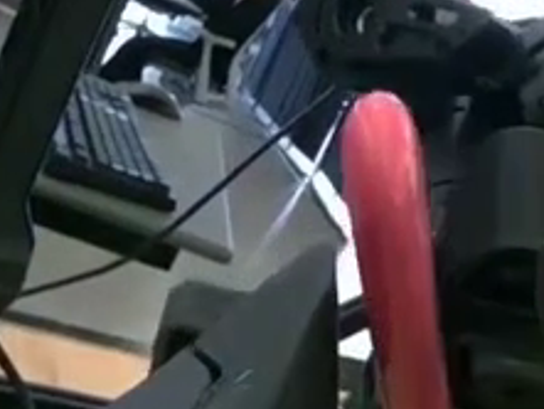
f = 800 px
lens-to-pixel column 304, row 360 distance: 7.8 cm
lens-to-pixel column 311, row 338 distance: 8.2 cm
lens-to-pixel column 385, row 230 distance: 9.0 cm
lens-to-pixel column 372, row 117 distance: 8.9 cm
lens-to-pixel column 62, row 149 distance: 93.6 cm
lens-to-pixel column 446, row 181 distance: 24.8 cm
